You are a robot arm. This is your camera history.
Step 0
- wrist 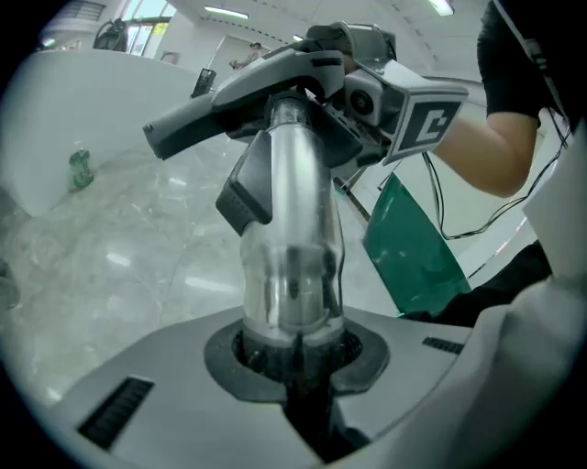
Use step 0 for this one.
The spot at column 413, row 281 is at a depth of 82.9 cm.
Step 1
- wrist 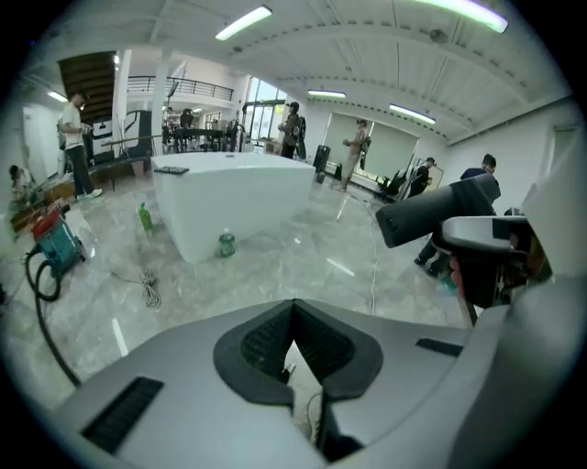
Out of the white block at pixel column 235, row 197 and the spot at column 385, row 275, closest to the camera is the white block at pixel column 235, row 197.
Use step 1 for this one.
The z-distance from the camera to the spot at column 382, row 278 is 107.1 cm.
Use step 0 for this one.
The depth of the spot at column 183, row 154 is 72.4 cm.
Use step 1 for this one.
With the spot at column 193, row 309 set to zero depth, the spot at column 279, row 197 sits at 63.4 cm.
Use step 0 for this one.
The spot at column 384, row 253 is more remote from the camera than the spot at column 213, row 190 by 35.0 cm.
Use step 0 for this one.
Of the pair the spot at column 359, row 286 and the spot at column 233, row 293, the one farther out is the spot at column 359, row 286.
